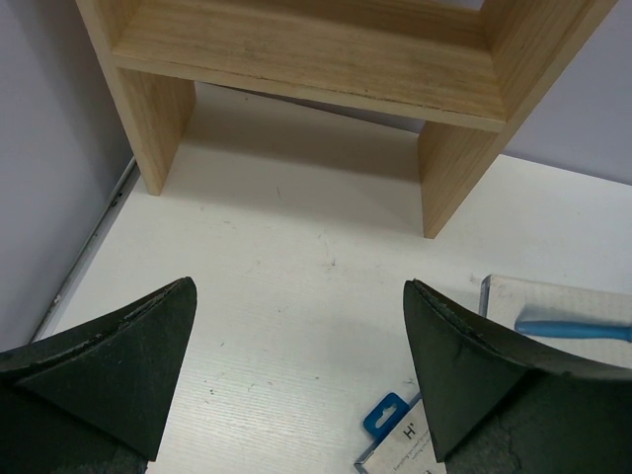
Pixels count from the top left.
nearest pick (point (397,455), point (586,52)) ... point (397,455)
nearest pick (point (402,136), point (388,276)) ... point (388,276)
nearest pick (point (72,125), point (502,337)) ... point (502,337)
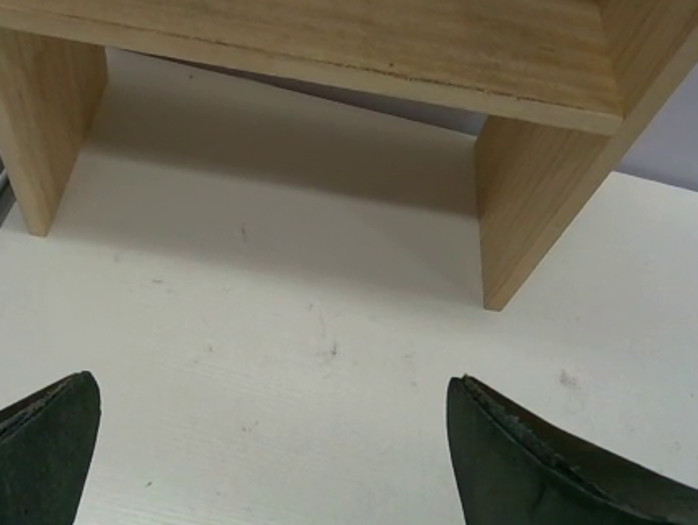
nearest pick (point (487,219), point (251,333)) ... point (251,333)
nearest pick (point (362,202), point (258,383)) ... point (258,383)
nearest pick (point (123,317), point (438,182)) ... point (123,317)
